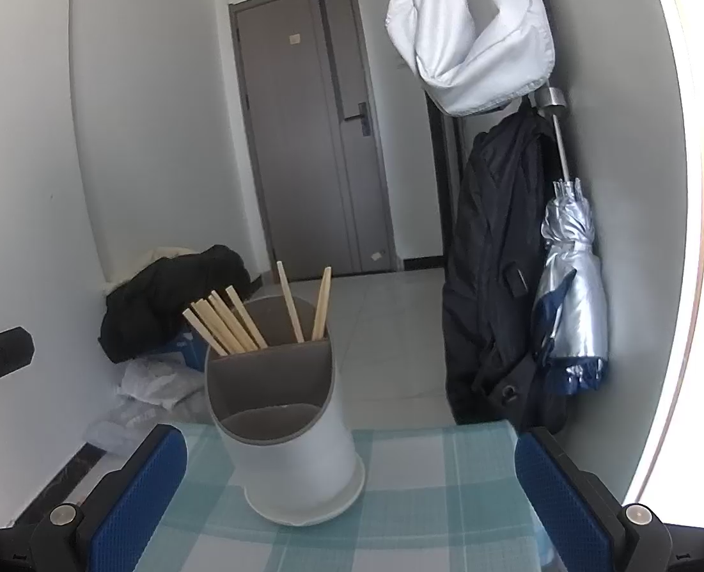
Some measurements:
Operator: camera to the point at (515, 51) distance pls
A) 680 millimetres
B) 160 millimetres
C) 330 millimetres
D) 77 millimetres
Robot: C) 330 millimetres
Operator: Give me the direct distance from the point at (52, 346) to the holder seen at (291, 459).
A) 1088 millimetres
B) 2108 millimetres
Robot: A) 1088 millimetres
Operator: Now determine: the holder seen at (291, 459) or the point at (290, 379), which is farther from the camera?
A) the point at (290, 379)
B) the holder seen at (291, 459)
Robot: A) the point at (290, 379)
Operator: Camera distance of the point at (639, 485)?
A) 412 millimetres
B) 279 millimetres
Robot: B) 279 millimetres
